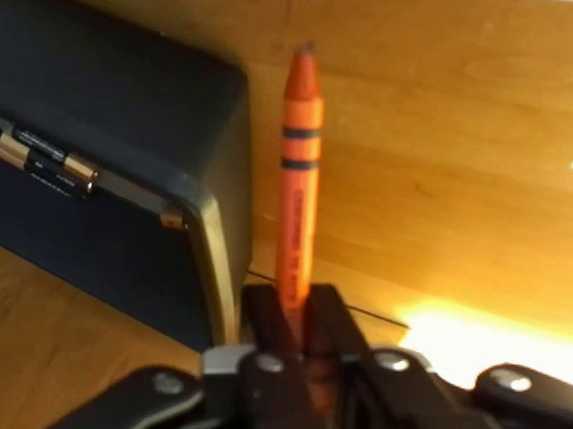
how far apart pixel (534, 129) and pixel (443, 50)
Use centimeters. Number only.
3.1
What's the depth of pixel (144, 235) in this frame, in centimeters? Number only.
34.4
Tell which is farther away: pixel (66, 103) or pixel (383, 245).
pixel (383, 245)
What's the z-distance of pixel (135, 115) from the camera, in centimeters? Number only.
19.3
How far is it from pixel (135, 115) over to pixel (364, 156), in centimeters? Number only.
7.4
does the camera sit more than 30 centimetres from pixel (534, 129)
True or false?
False
Please report the distance between the lens and pixel (443, 50). Use centimeters. Number only.
17.6
What's the distance to pixel (364, 156) from the camera position, in centimeters? Number only.
22.9
